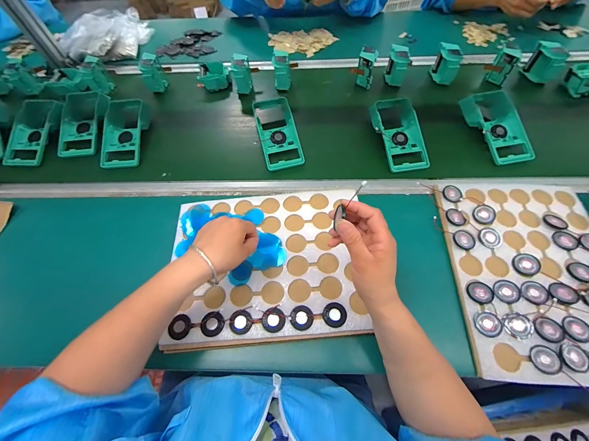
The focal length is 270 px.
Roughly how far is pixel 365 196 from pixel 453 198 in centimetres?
16.3

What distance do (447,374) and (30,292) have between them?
70.0cm

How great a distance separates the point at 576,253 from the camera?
0.441 meters

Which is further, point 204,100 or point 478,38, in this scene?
point 478,38

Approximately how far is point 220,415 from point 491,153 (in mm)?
661

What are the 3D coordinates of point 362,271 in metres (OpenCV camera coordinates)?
(0.078, 0.059, 0.306)

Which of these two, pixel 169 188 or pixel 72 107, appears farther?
pixel 72 107

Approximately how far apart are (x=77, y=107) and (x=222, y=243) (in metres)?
0.656

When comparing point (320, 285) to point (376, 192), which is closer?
point (320, 285)

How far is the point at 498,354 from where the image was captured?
0.372 m

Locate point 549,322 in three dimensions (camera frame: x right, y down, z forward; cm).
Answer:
(36.7, 14.6, 38.6)

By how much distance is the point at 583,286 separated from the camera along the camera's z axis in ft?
1.348

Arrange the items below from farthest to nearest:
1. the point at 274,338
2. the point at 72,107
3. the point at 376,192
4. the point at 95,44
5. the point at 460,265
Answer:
1. the point at 95,44
2. the point at 72,107
3. the point at 376,192
4. the point at 460,265
5. the point at 274,338

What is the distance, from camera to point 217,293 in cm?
41.9

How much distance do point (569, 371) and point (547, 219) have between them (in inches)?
9.63

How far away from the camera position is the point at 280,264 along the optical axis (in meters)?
0.429

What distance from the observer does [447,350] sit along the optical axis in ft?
1.258

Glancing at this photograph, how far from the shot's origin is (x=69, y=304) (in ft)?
1.660

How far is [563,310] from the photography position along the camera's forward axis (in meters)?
0.390

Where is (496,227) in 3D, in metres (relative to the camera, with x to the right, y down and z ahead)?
(0.353, 0.013, 0.469)

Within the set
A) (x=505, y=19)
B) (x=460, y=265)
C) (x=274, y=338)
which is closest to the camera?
(x=274, y=338)

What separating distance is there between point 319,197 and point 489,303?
31.2 centimetres

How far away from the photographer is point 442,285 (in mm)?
423
